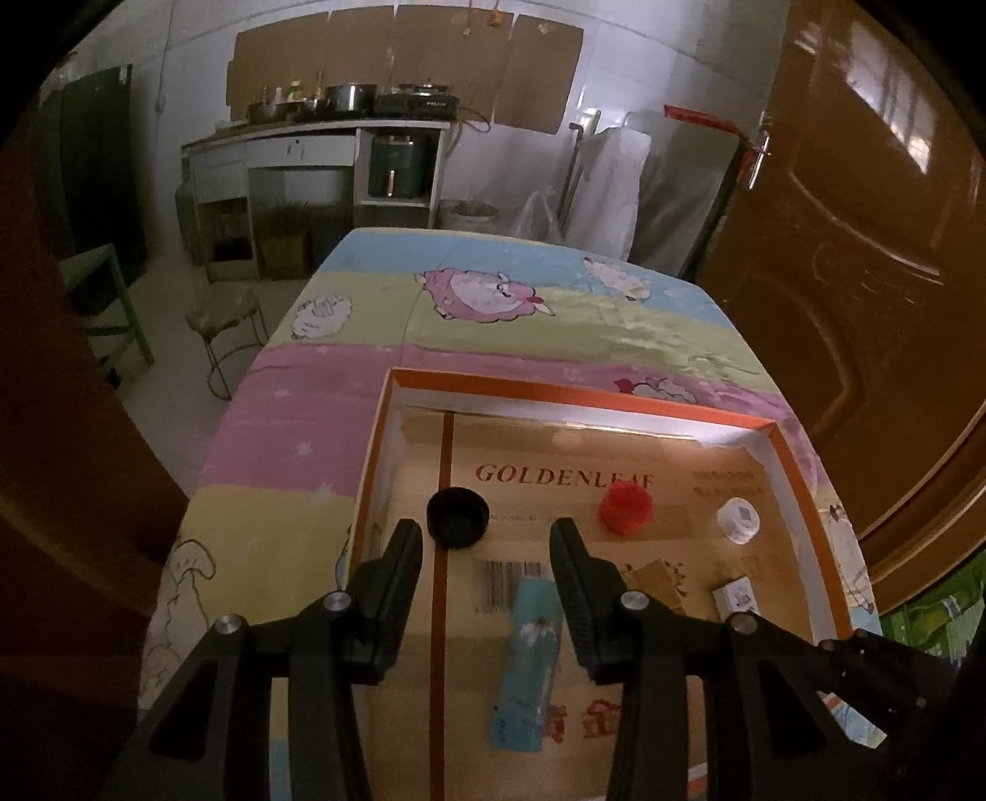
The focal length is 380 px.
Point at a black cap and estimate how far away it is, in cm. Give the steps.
Position in the image: (456, 510)
Opposite edges: (426, 517), (488, 517)
Size in pixels = 488 - 426 = 62 px
True size: about 3.0 cm
Distance from the camera = focal length * true size / size in pixels = 380 * 3.0 / 62 = 18.4 cm
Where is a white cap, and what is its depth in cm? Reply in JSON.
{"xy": [737, 518], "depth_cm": 19.6}
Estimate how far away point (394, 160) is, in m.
1.20
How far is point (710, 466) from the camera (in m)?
0.24
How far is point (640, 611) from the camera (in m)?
0.07
